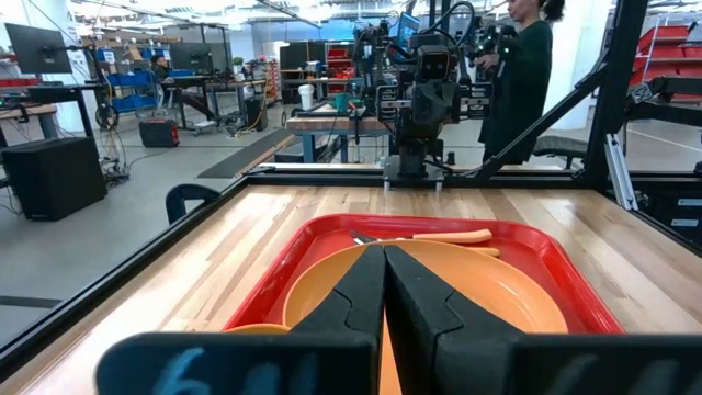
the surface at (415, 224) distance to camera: 54.6 cm
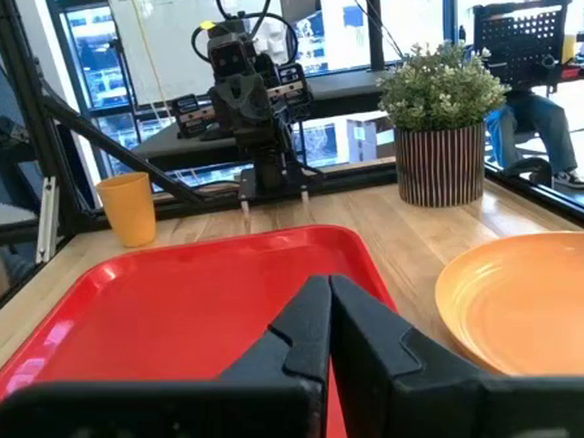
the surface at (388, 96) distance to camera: 61.5 cm
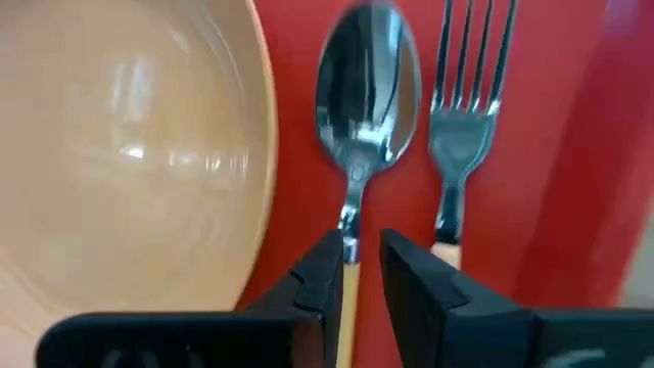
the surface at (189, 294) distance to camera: 15.4 cm
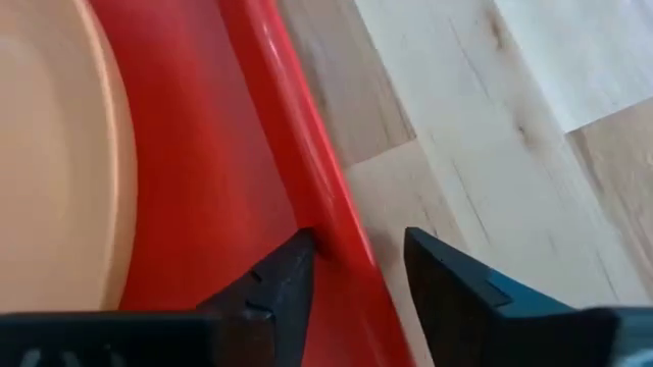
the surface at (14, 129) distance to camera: 11.5 cm
